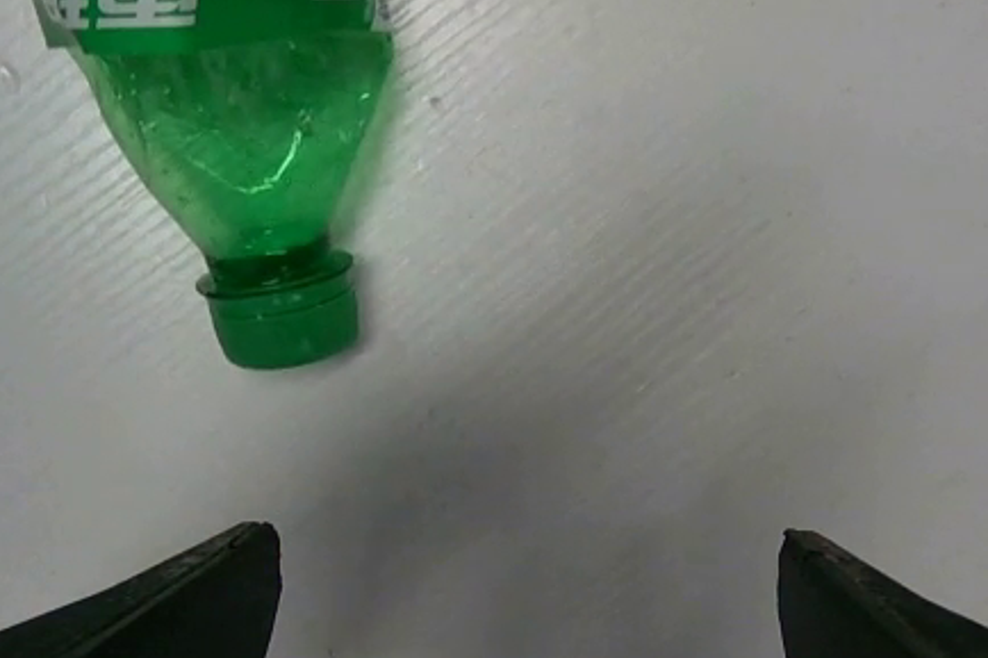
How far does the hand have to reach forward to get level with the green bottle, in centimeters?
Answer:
Close to 6.0 cm.
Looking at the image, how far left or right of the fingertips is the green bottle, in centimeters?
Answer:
4.9 cm left to line up with the green bottle.
